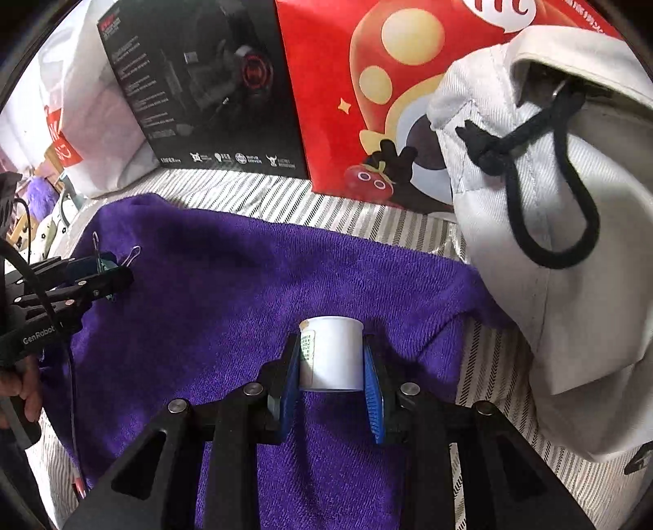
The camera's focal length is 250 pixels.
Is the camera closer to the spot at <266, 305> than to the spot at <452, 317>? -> no
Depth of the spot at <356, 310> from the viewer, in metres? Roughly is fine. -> 0.12 m
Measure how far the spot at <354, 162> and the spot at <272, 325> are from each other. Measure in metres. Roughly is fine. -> 0.11 m
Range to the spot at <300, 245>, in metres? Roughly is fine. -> 0.13 m
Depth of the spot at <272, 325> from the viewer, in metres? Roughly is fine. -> 0.14 m
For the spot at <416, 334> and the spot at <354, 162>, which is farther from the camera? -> the spot at <354, 162>
